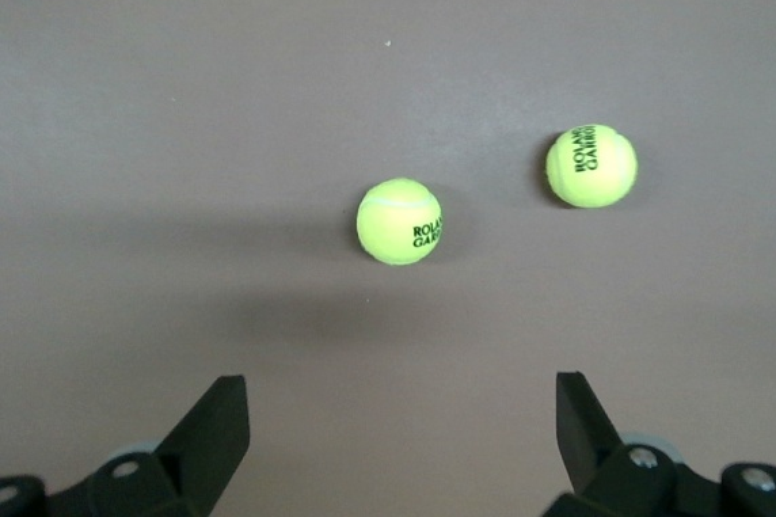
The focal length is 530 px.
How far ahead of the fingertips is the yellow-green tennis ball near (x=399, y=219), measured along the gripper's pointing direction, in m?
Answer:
0.23 m
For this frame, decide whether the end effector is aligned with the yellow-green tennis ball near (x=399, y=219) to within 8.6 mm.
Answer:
No
